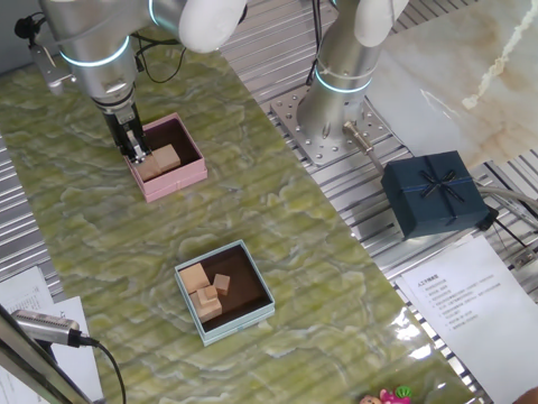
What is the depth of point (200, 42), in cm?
66.3
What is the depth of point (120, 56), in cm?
73.5
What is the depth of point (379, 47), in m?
1.03
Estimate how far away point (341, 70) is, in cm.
106.8
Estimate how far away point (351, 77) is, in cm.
108.1
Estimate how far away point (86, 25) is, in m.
0.66
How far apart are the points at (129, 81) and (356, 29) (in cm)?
45.7
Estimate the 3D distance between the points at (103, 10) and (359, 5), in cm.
48.6
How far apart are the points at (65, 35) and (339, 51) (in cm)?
57.5
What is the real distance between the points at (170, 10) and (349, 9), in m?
0.43
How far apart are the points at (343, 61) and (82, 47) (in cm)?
56.7
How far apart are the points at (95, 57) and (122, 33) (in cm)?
5.1
